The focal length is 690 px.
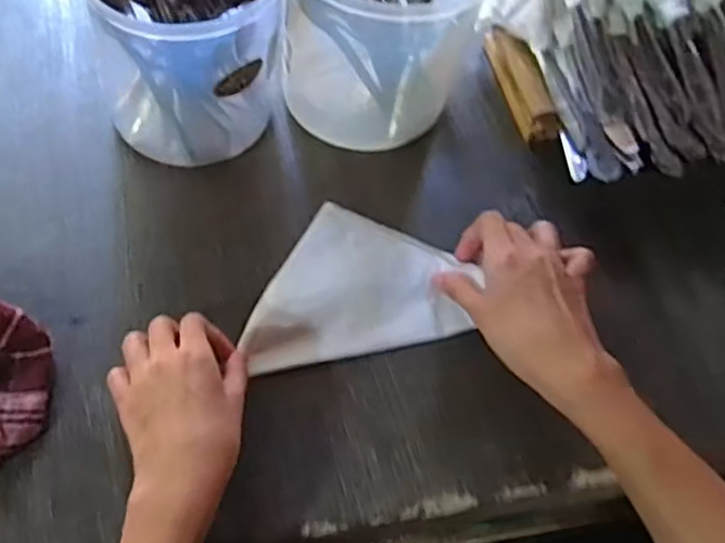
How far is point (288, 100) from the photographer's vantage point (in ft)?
1.912

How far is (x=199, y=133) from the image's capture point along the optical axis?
0.529 m

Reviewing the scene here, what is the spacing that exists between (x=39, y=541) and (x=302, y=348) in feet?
0.668

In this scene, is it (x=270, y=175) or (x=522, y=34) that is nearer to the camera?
(x=270, y=175)

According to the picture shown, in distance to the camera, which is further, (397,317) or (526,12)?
(526,12)

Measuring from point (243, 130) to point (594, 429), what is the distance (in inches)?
12.92

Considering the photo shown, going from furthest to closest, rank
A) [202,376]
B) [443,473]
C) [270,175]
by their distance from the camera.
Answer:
[270,175] → [443,473] → [202,376]

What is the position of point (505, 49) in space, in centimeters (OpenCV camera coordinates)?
(11.0, -18.2, 60.9)

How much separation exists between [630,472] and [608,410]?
0.035m

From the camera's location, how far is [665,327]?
533 millimetres

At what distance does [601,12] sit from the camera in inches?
23.28

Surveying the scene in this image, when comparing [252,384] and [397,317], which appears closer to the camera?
[252,384]

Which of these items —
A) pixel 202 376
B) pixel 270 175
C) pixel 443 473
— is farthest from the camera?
pixel 270 175

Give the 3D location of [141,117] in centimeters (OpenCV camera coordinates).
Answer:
(-18.4, -12.6, 54.7)

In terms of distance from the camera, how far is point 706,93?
57.6 centimetres

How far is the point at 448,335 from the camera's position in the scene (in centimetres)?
49.7

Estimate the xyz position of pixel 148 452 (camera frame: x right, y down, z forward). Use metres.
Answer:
(-0.120, 0.101, 0.364)

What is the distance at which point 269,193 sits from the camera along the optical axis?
0.534 m

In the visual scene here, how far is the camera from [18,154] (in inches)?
20.40

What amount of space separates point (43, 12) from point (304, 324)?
40.6 centimetres

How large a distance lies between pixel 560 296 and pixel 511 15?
27.5cm

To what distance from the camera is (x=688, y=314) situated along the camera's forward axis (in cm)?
54.1

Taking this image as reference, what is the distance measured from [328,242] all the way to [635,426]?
22.8cm
